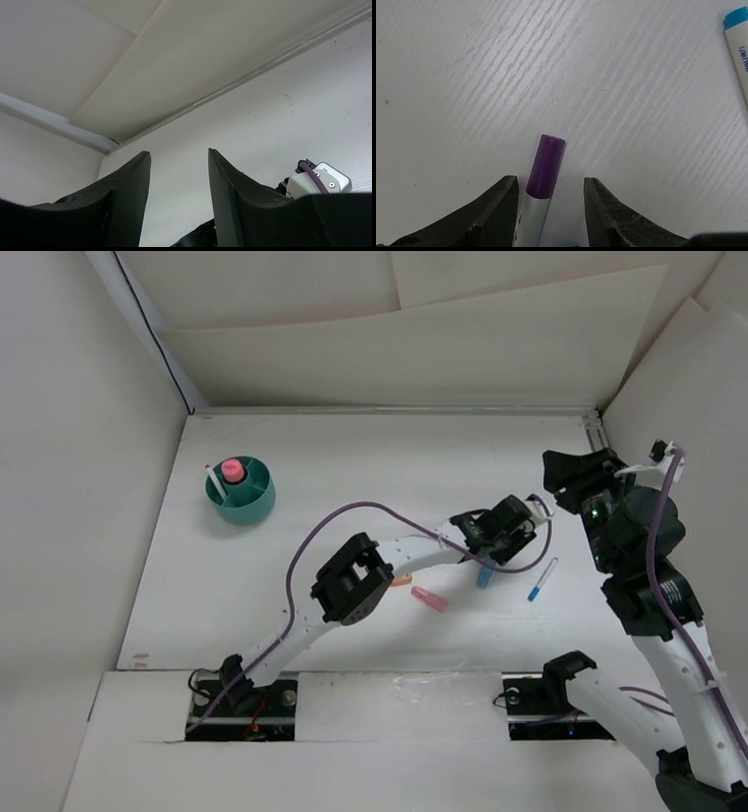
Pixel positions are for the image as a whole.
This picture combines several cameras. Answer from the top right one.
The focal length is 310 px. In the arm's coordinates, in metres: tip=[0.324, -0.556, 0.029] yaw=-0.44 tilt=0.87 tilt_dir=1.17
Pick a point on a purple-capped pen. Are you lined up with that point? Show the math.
Purple-capped pen: at (546, 162)
Going straight down, the gripper lands at: (549, 183)
Error right in the image ~ -0.001 m
Error up in the image ~ 0.009 m
Image right, in the arm's axes = (cos(yaw), sin(yaw)) = (cos(-0.44), sin(-0.44)) = (0.905, -0.426)
Image up, in the arm's axes = (-sin(yaw), cos(yaw)) = (0.426, 0.905)
Move = error right * image right + error up * image up = -0.001 * (0.905, -0.426) + 0.009 * (0.426, 0.905) = (0.003, 0.009) m
Target = tip + move = (0.324, -0.556) + (0.003, 0.009) = (0.327, -0.547) m
Distance to move = sqrt(0.003**2 + 0.009**2) = 0.009 m
Lined up (within 0.02 m)? 0.009 < 0.02, so yes
